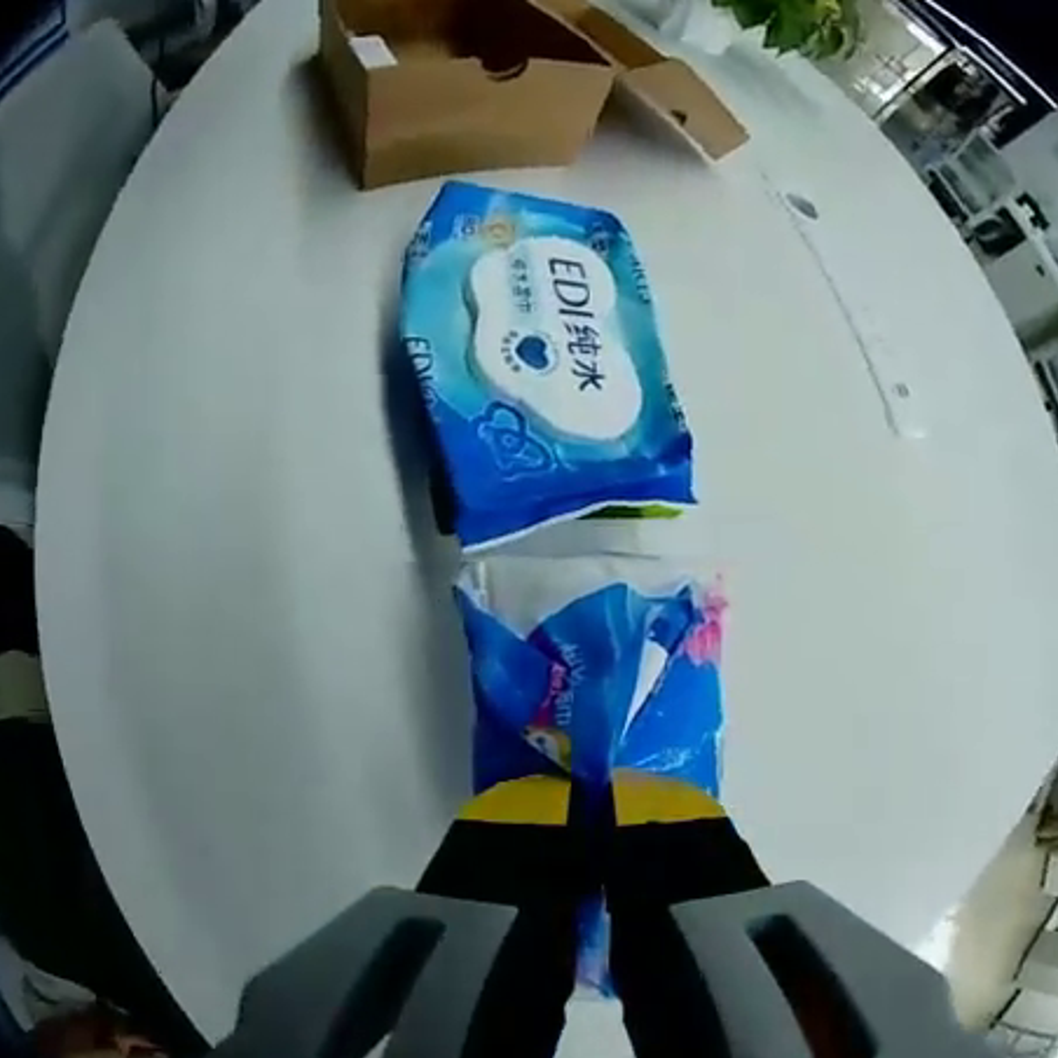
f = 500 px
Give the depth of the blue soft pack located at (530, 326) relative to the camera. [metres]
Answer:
~0.186m
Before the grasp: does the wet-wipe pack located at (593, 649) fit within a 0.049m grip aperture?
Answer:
no
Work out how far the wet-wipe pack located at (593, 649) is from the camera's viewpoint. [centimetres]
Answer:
~11.6cm
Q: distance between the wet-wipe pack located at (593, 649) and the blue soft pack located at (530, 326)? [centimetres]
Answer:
~13.8cm
